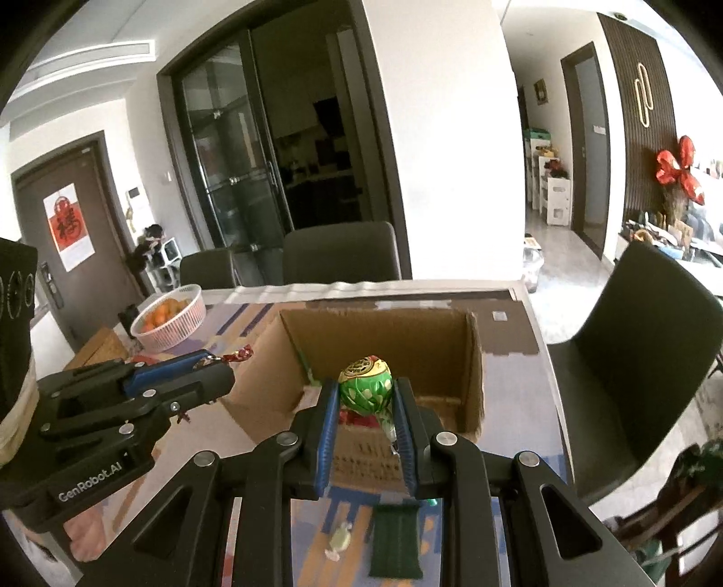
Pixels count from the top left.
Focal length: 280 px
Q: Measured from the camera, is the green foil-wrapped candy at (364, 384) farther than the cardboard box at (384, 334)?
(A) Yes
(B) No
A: B
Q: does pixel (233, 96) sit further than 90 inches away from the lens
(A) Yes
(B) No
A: B
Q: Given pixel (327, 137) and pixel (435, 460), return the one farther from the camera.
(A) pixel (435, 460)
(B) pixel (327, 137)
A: B
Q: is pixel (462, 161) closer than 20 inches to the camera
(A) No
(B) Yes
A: A
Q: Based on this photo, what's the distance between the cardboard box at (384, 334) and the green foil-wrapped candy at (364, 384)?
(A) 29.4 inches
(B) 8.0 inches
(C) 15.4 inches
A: B
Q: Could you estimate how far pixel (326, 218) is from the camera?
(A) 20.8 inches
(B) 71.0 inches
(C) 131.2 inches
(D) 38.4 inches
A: C
